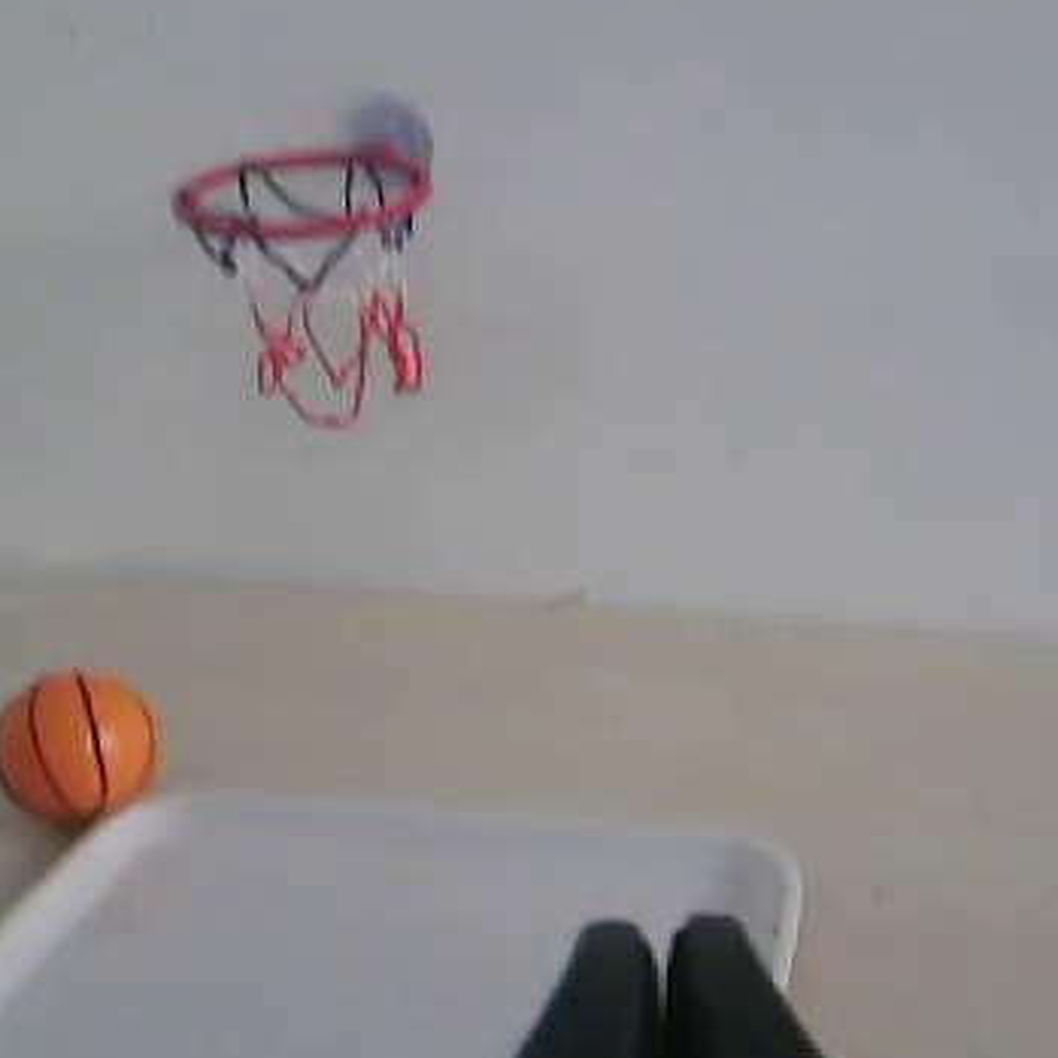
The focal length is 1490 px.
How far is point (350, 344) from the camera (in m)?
0.705
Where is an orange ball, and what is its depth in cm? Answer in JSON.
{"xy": [80, 738], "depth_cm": 55.3}
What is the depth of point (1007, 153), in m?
0.609
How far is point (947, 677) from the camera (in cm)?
67.0
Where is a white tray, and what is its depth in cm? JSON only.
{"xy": [247, 1007], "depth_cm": 47.4}
